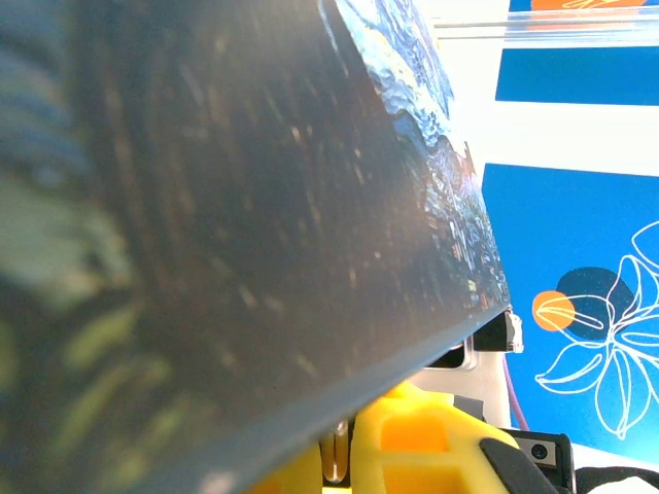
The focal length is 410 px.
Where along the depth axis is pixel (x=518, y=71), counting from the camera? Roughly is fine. 700 millimeters.
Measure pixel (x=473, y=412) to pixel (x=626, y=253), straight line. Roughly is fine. 617 millimeters.
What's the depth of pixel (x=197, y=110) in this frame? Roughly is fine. 52 millimeters.
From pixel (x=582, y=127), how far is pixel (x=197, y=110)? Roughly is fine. 764 millimeters.
